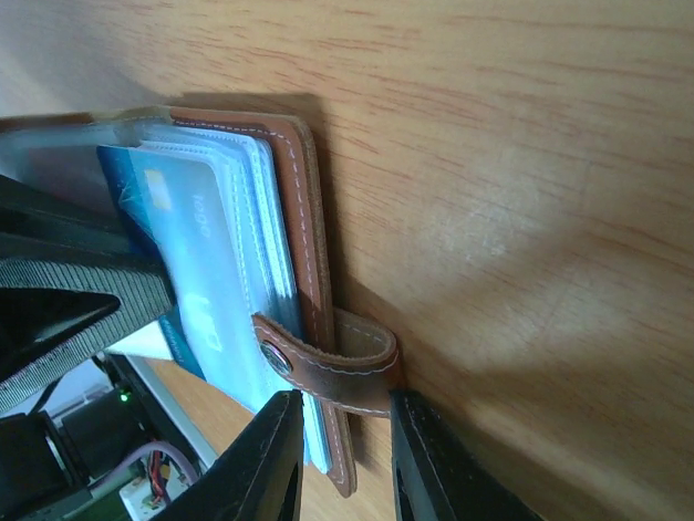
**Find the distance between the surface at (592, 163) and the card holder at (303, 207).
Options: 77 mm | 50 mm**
50 mm

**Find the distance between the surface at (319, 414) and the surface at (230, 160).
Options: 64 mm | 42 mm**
64 mm

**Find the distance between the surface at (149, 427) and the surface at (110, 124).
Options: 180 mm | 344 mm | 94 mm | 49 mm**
344 mm

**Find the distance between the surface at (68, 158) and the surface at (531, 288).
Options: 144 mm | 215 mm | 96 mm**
144 mm

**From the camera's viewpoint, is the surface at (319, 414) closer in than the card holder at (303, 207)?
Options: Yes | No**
No

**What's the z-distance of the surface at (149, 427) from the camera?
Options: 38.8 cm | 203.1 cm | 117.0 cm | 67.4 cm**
38.8 cm

